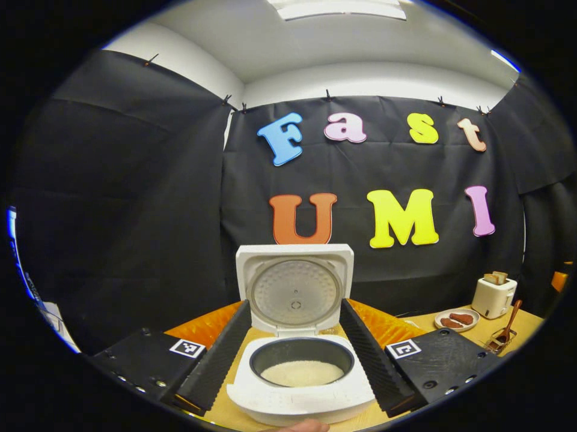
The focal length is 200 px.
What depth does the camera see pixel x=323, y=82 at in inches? 44.9
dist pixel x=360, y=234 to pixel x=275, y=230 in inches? 14.9
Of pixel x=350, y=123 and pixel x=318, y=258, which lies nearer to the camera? pixel x=318, y=258
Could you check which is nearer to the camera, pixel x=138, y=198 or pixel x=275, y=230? pixel x=138, y=198
